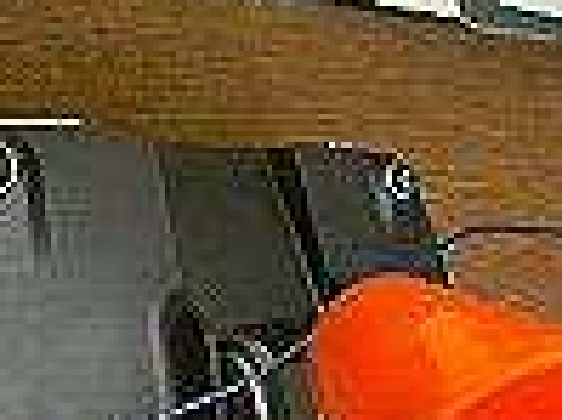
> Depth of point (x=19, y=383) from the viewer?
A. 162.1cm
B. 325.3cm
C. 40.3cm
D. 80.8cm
C
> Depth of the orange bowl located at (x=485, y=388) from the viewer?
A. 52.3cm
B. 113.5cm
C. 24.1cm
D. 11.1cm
D
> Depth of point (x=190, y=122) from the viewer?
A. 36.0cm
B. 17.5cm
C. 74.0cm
C
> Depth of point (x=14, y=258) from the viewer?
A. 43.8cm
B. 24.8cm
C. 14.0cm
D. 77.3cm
A
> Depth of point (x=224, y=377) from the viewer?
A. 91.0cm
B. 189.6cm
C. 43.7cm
C
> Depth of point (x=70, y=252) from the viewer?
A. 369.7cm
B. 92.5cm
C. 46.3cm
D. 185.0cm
C
